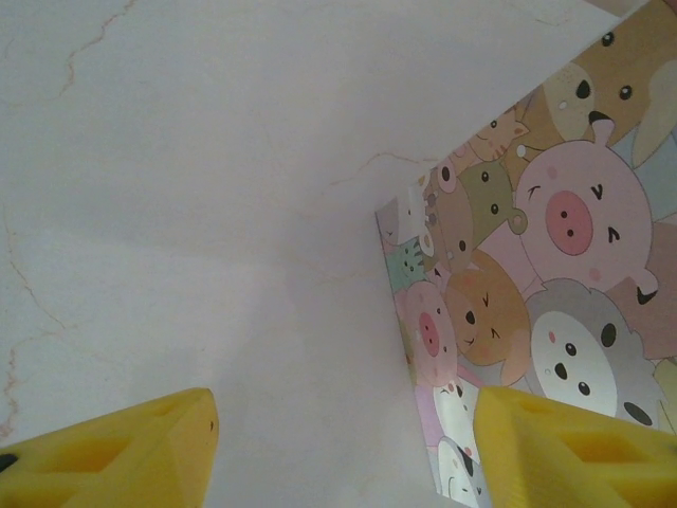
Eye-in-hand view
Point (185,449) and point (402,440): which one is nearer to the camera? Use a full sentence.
Between point (185,449) and point (402,440), the one closer to the camera is point (185,449).
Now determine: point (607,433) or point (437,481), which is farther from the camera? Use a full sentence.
Comparing point (437,481) and point (607,433), the more distant object is point (437,481).
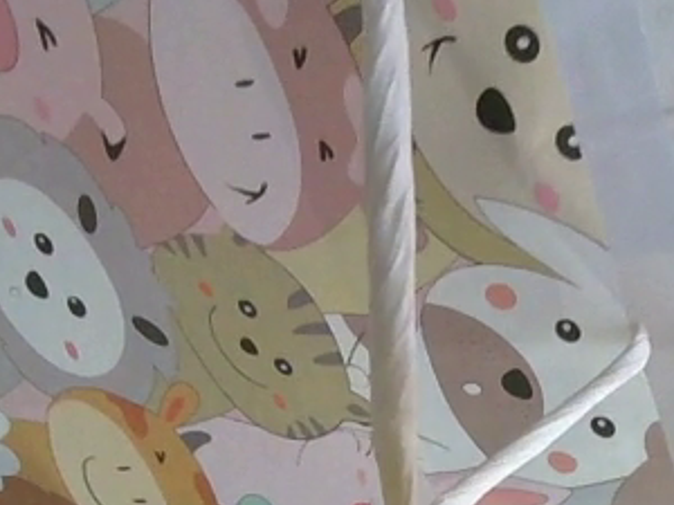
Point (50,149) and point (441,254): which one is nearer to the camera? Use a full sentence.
Between point (50,149) and point (441,254), the one closer to the camera is point (441,254).
